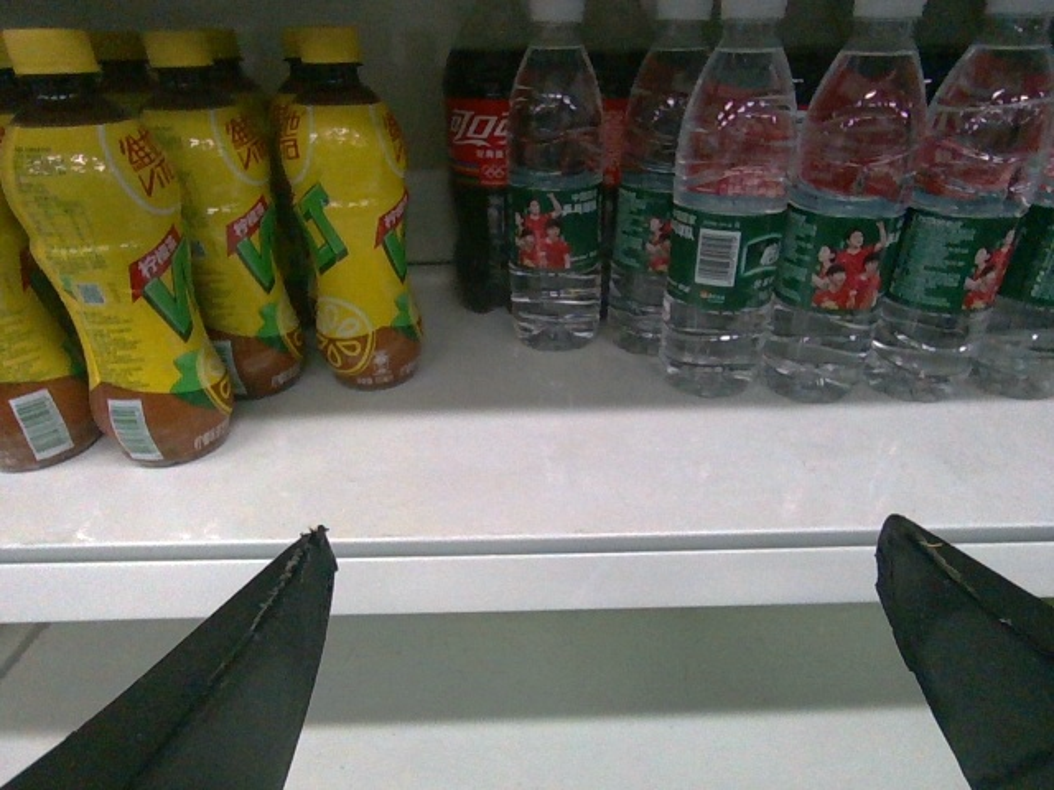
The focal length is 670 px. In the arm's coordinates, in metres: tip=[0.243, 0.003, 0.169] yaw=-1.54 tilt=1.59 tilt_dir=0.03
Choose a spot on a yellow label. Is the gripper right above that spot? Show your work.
Yellow label: pixel (93, 190)
Where the gripper would land: below the picture
Error right in the picture: about -0.195 m
Error up in the picture: about 0.213 m
Picture right, in the arm's axes = (cos(yaw), sin(yaw)) = (cos(-1.54), sin(-1.54)) = (0.031, -1.000)
Picture up, in the arm's axes = (-sin(yaw), cos(yaw)) = (1.000, 0.031)
Move = error right * picture right + error up * picture up = -0.195 * (0.031, -1.000) + 0.213 * (1.000, 0.031) = (0.207, 0.202) m
New position = tip + move = (0.243, 0.003) + (0.207, 0.202) = (0.450, 0.205) m
Length of the move = sqrt(0.207^2 + 0.202^2) = 0.289 m
Lined up (within 0.02 m)? 0.289 >= 0.02, so no
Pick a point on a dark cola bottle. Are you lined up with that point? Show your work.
Dark cola bottle: pixel (485, 58)
Where the gripper would land: below the picture
Error right in the picture: about -0.041 m
Error up in the picture: about 0.421 m
Picture right, in the arm's axes = (cos(yaw), sin(yaw)) = (cos(-1.54), sin(-1.54)) = (0.031, -1.000)
Picture up, in the arm's axes = (-sin(yaw), cos(yaw)) = (1.000, 0.031)
Move = error right * picture right + error up * picture up = -0.041 * (0.031, -1.000) + 0.421 * (1.000, 0.031) = (0.420, 0.054) m
New position = tip + move = (0.243, 0.003) + (0.420, 0.054) = (0.663, 0.057) m
Length of the move = sqrt(0.420^2 + 0.054^2) = 0.423 m
Lined up (within 0.02 m)? 0.423 >= 0.02, so no
